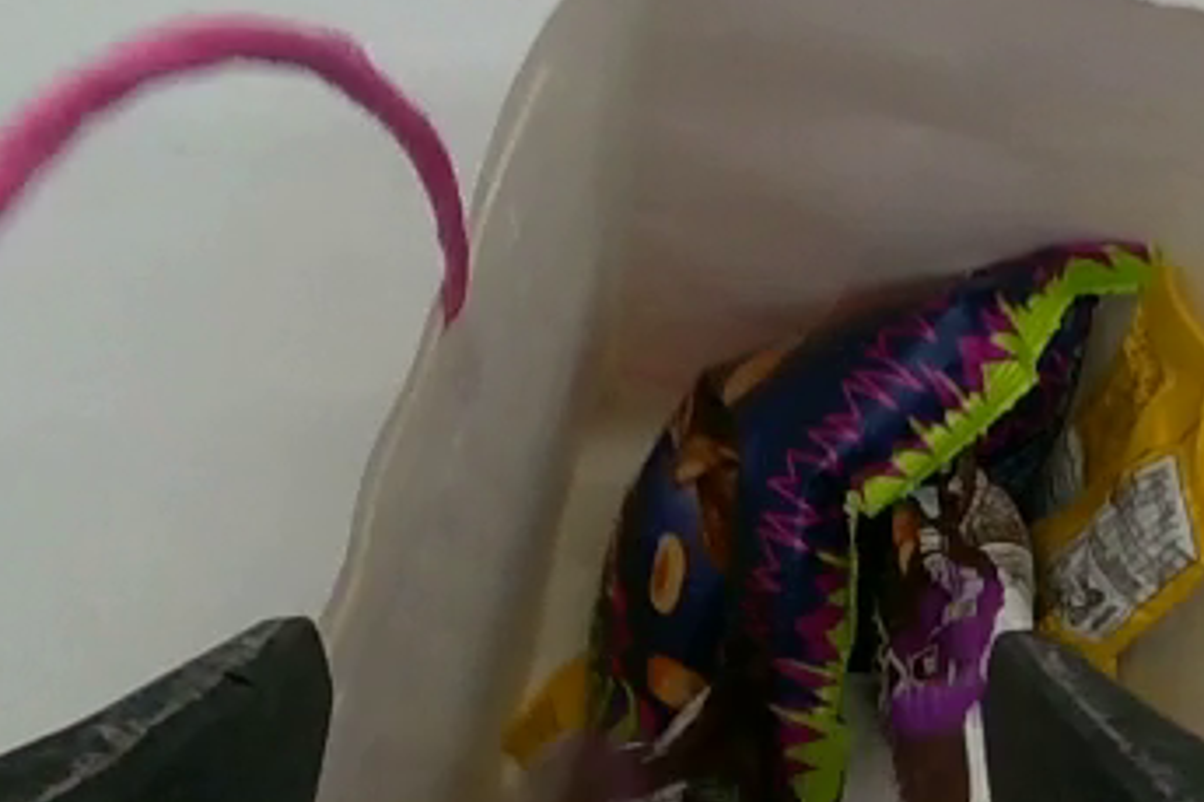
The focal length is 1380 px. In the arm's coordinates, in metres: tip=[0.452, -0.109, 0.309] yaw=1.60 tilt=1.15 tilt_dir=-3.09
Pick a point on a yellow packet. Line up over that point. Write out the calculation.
Yellow packet: pixel (1153, 460)
Where the gripper would land: (704, 769)
Offset right in the image ≈ 0.086 m
Offset up in the image ≈ 0.053 m
Image right, in the arm's axes = (cos(yaw), sin(yaw)) = (cos(1.60), sin(1.60)) = (-0.029, 1.000)
Image up, in the arm's axes = (-sin(yaw), cos(yaw)) = (-1.000, -0.029)
Move = offset right * image right + offset up * image up = 0.086 * (-0.029, 1.000) + 0.053 * (-1.000, -0.029) = (-0.055, 0.084) m
Target = tip + move = (0.452, -0.109) + (-0.055, 0.084) = (0.397, -0.025) m
Length of the move = sqrt((-0.055)^2 + 0.084^2) = 0.100 m
Lined up before the move (within 0.02 m)? 0.100 >= 0.02, so no
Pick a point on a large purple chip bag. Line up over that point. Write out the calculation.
Large purple chip bag: pixel (817, 492)
Where the gripper would land: (704, 769)
Offset right in the image ≈ 0.023 m
Offset up in the image ≈ 0.049 m
Image right, in the arm's axes = (cos(yaw), sin(yaw)) = (cos(1.60), sin(1.60)) = (-0.029, 1.000)
Image up, in the arm's axes = (-sin(yaw), cos(yaw)) = (-1.000, -0.029)
Move = offset right * image right + offset up * image up = 0.023 * (-0.029, 1.000) + 0.049 * (-1.000, -0.029) = (-0.050, 0.022) m
Target = tip + move = (0.452, -0.109) + (-0.050, 0.022) = (0.402, -0.087) m
Length of the move = sqrt((-0.050)^2 + 0.022^2) = 0.055 m
Lined up before the move (within 0.02 m)? 0.055 >= 0.02, so no
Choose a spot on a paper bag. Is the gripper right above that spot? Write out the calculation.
Paper bag: pixel (656, 33)
Where the gripper would land: (704, 769)
Offset right in the image ≈ -0.005 m
Offset up in the image ≈ 0.111 m
Image right, in the arm's axes = (cos(yaw), sin(yaw)) = (cos(1.60), sin(1.60)) = (-0.029, 1.000)
Image up, in the arm's axes = (-sin(yaw), cos(yaw)) = (-1.000, -0.029)
Move = offset right * image right + offset up * image up = -0.005 * (-0.029, 1.000) + 0.111 * (-1.000, -0.029) = (-0.111, -0.008) m
Target = tip + move = (0.452, -0.109) + (-0.111, -0.008) = (0.341, -0.117) m
Length of the move = sqrt((-0.111)^2 + (-0.008)^2) = 0.111 m
Lined up (within 0.02 m)? 0.111 >= 0.02, so no
